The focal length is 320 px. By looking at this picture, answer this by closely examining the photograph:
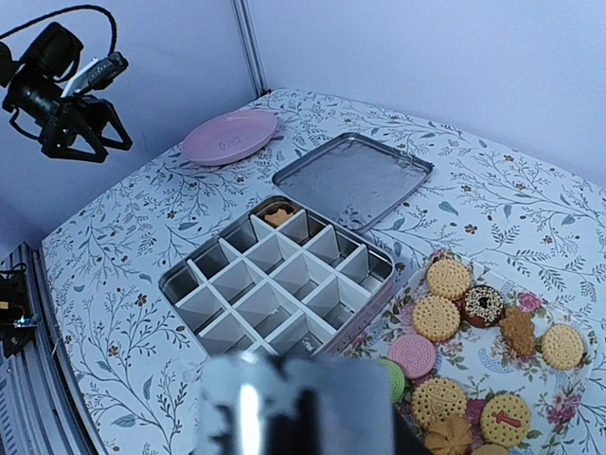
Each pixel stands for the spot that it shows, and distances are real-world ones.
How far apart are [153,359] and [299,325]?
0.174 metres

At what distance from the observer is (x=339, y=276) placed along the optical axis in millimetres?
289

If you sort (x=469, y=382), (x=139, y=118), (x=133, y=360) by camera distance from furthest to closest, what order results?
(x=139, y=118), (x=133, y=360), (x=469, y=382)

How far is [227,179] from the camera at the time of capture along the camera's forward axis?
531mm

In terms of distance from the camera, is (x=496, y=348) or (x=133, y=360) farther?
(x=133, y=360)

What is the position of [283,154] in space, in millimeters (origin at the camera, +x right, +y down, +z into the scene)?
(-36, -124, 556)

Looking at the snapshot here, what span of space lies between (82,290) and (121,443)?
0.250m

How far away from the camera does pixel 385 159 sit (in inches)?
19.24

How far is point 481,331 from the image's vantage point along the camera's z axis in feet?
0.876

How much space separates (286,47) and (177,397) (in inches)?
29.63

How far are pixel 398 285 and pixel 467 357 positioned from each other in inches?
4.22

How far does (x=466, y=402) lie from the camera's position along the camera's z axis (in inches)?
8.45

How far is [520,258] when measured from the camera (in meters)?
0.319

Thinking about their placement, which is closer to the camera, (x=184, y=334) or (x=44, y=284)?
(x=184, y=334)

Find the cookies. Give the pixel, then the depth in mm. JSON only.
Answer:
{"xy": [436, 318], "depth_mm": 278}

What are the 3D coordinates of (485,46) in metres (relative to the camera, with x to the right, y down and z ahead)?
(0.293, -0.289, 0.410)

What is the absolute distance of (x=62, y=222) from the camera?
592 mm

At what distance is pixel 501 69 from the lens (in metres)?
0.414
